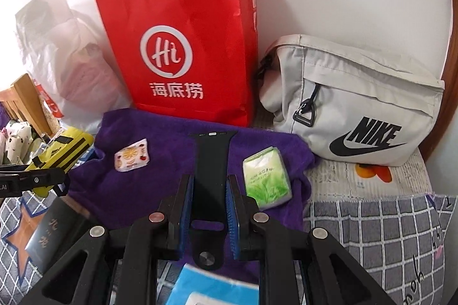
**Can you tell how far the grey Nike bag at (357, 105) is from the camera, in millimeters?**
203

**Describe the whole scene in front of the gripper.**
A purple cloth lies on a surface with a grey checked covering, and a few small items, including a green and white packet, rest on it. Behind it stand a white plastic bag, a red bag with white Chinese writing and a light-coloured Nike bag. The gripper's black arms reach in from the bottom of the picture.

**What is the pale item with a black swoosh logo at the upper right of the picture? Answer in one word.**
Bag

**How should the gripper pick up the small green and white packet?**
Gently by its sides, without squashing it.

**What distance is the object at (209, 168) from the camera at, in millimeters?**
124

**I'm curious how wide the green tissue pack at (266, 176) is. Use millimeters.**
56

